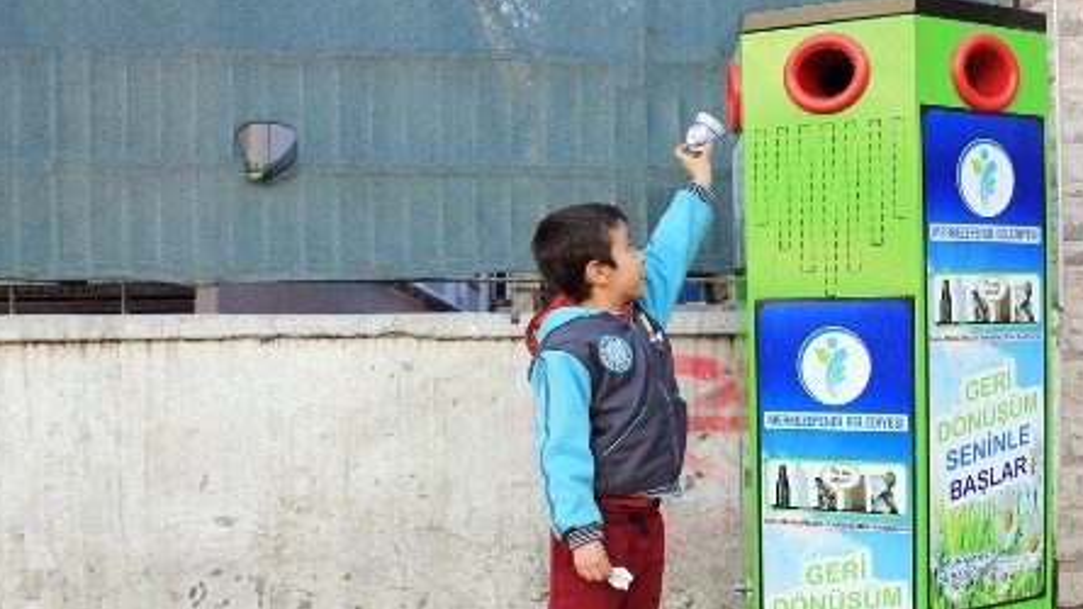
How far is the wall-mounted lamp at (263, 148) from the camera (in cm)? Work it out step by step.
Endpoints: (235, 142), (298, 142)
Physical size: about 21.6 cm
Size in pixels = 298 - 235 = 63 px
Focal length: about 1340 px
Depth = focal length * physical size / size in pixels = 1340 * 21.6 / 63 = 459.4 cm
